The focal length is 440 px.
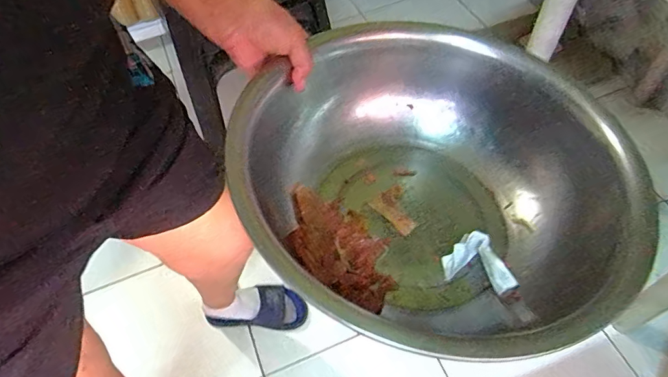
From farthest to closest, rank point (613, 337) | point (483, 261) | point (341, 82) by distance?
point (613, 337) → point (341, 82) → point (483, 261)

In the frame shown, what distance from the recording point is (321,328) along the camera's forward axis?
3.451ft

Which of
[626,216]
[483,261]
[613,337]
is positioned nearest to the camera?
[626,216]

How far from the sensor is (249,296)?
41.56 inches

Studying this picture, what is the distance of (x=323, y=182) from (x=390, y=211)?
85 millimetres

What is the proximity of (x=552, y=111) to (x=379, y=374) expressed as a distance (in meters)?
0.75

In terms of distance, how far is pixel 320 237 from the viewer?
1.518 ft

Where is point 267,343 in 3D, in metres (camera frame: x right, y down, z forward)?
(-0.162, 0.375, 1.061)

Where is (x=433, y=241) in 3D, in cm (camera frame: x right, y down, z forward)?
(11.0, 5.9, 48.5)

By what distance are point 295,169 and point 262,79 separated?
101mm

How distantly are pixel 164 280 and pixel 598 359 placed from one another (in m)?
1.06

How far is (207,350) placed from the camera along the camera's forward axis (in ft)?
3.47

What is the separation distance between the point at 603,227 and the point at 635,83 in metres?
1.39

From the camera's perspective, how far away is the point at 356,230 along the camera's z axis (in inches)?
18.88

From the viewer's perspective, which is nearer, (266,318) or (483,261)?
(483,261)

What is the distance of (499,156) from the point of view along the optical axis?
1.720ft

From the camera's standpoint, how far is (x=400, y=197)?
51.4 centimetres

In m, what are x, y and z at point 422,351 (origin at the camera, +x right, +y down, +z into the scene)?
(0.058, 0.107, 0.288)

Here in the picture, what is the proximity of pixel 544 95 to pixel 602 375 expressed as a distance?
2.745 feet

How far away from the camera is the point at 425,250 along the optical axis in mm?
479

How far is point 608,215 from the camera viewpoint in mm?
423

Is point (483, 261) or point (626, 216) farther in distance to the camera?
point (483, 261)
